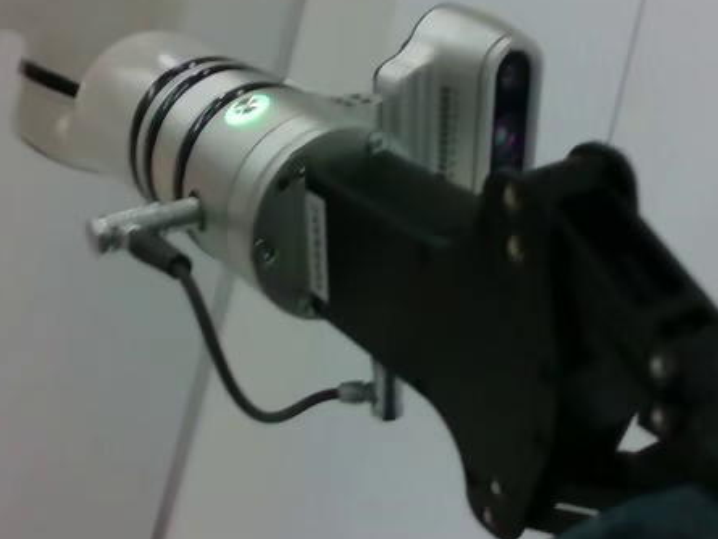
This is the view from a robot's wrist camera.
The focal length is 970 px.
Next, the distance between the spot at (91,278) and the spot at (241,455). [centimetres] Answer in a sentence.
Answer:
They're about 33.5 centimeters apart.
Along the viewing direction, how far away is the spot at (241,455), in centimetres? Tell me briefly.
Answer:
97.9 centimeters or so.
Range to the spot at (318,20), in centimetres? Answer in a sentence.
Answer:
I'd say 107.9 centimeters.
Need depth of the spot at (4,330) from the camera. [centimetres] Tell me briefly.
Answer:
115.9 centimeters from the camera.
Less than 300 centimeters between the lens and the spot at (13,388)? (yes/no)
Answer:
Yes
